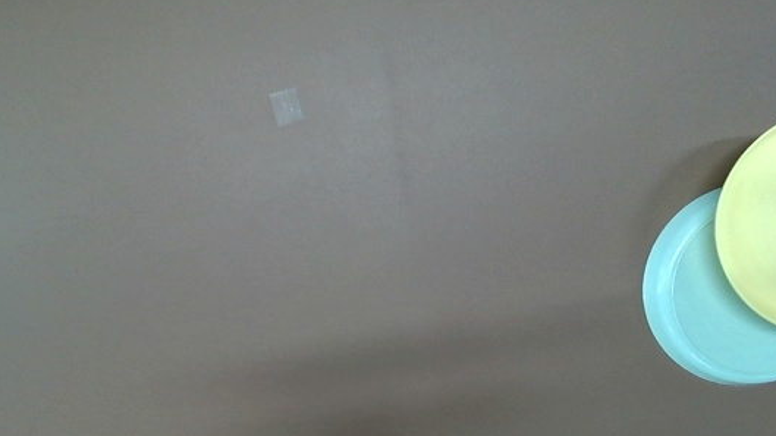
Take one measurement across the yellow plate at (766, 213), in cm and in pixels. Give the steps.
Real size ~ 14.2 cm
Edges: (765, 134), (765, 317)
Size in pixels = 317 - 134 = 183 px
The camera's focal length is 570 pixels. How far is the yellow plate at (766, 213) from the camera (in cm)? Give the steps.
Depth = focal length * real size / size in pixels = 570 * 14.2 / 183 = 44.2 cm
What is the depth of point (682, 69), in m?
0.47
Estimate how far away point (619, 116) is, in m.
0.48
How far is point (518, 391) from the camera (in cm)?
52.3
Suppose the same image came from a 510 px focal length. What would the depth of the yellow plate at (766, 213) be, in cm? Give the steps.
Depth = focal length * real size / size in pixels = 510 * 14.2 / 183 = 39.6 cm
